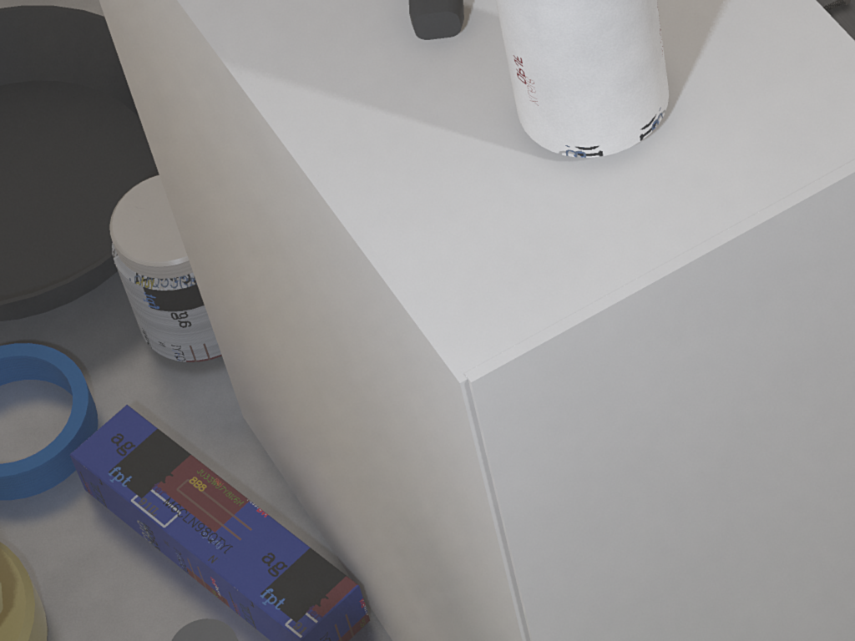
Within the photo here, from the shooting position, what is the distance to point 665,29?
1208 millimetres

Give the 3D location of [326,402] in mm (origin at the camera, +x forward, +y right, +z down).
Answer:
(1425, -48, 39)

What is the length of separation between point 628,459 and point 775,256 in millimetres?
107

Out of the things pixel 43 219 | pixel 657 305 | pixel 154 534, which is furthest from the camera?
pixel 43 219

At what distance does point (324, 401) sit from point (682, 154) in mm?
319

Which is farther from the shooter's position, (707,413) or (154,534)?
(154,534)

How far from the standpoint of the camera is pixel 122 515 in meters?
1.688

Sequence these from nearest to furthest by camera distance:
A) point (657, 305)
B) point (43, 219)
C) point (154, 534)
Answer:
1. point (657, 305)
2. point (154, 534)
3. point (43, 219)

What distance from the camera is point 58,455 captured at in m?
1.704

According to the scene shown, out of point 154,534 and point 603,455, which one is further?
point 154,534

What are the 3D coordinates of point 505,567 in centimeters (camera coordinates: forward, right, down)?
(121.9, 3.2, 10.0)

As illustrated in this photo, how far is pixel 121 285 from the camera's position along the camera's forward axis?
1.801 m

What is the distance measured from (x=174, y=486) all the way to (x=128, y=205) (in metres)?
0.168

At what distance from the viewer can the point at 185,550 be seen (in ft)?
5.372

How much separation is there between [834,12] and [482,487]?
1.165ft

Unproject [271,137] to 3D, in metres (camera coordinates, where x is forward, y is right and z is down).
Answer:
(1.217, -0.063, -0.074)

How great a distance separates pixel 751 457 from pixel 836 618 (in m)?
0.165

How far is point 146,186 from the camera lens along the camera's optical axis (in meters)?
1.718

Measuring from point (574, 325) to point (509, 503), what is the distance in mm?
95

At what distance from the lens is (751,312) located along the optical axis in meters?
1.178

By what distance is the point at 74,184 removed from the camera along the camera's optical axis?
185.0 cm

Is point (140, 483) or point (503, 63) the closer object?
point (503, 63)

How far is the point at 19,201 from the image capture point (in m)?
1.848
